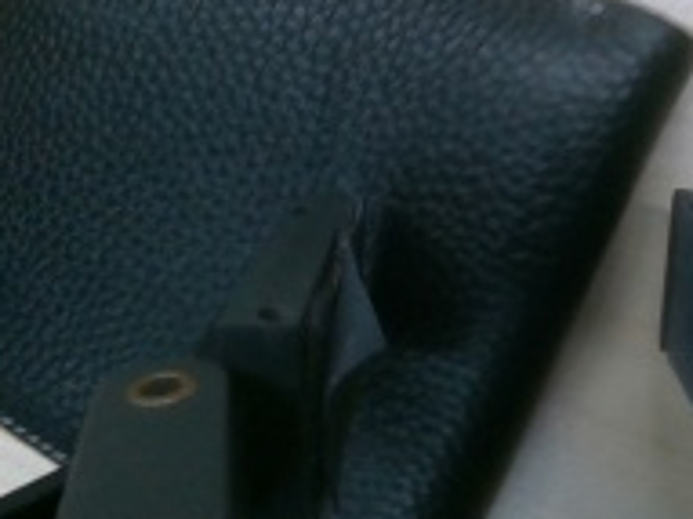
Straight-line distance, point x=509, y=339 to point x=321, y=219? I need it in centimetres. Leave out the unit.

3.9

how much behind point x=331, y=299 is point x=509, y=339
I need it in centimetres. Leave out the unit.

3.3

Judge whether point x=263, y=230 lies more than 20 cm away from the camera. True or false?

false

